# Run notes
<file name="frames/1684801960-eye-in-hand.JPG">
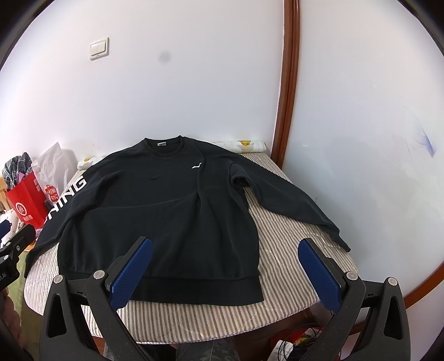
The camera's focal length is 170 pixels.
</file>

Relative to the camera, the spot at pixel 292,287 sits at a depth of 289 millimeters.
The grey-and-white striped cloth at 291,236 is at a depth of 396 millimeters.
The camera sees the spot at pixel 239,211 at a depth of 422 millimeters.
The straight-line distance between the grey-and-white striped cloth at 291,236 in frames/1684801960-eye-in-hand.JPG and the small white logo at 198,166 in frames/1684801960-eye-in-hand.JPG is 425 millimeters.
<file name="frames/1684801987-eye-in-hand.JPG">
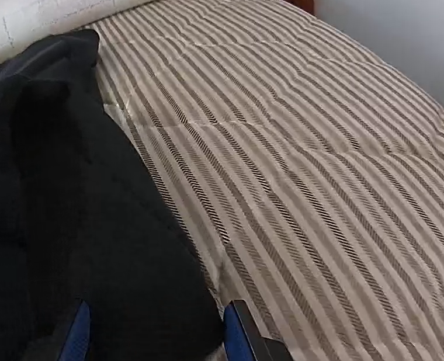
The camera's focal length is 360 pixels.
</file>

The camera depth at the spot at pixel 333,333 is 136 millimeters.
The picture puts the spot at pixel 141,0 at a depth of 370 millimeters.
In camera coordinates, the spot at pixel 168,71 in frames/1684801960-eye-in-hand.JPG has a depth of 539 millimeters.
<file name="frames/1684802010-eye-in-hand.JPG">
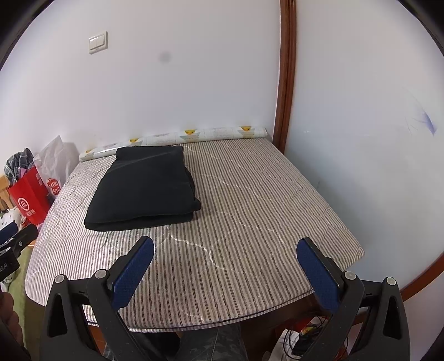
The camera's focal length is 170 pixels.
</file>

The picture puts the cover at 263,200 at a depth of 432 millimeters.
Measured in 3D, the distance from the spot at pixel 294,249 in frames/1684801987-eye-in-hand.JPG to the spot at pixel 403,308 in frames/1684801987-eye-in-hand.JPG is 59 millimeters.
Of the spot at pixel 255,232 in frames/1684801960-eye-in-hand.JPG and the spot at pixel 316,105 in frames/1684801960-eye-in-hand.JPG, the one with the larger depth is the spot at pixel 316,105 in frames/1684801960-eye-in-hand.JPG.
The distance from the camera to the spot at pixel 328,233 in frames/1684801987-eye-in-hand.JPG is 169 millimeters.
